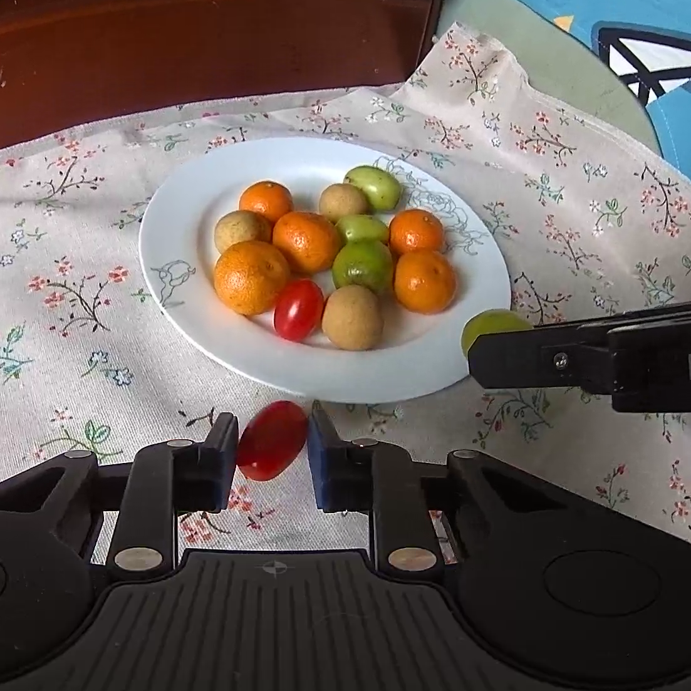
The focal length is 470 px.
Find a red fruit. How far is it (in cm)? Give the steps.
Position in the image: (274, 439)
Opposite edges: (241, 471), (302, 410)
Size in pixels = sqrt((302 - 241)^2 + (471 - 410)^2) = 86 px
Physical size ≈ 2.8 cm
Depth = focal length * physical size / size in pixels = 470 * 2.8 / 86 = 15.3 cm
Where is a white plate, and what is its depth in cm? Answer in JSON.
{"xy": [416, 359], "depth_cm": 20.3}
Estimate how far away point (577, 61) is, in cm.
26.9
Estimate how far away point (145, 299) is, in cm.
22.2
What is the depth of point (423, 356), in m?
0.205
